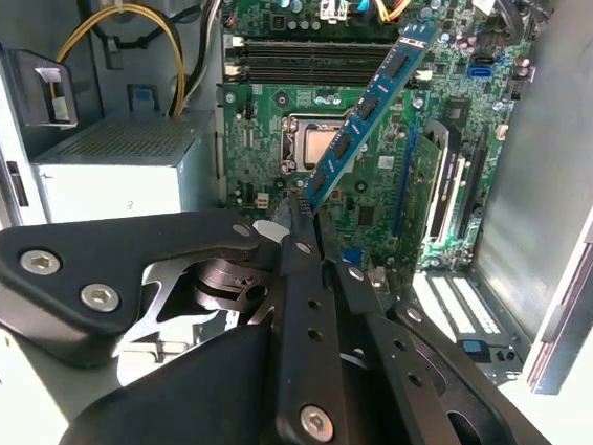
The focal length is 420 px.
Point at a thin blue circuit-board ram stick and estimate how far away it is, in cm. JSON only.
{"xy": [403, 58], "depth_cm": 15.4}
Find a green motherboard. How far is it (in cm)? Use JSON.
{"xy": [299, 68], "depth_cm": 32.9}
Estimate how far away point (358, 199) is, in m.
0.388
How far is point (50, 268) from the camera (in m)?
0.076
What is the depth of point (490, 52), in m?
0.321
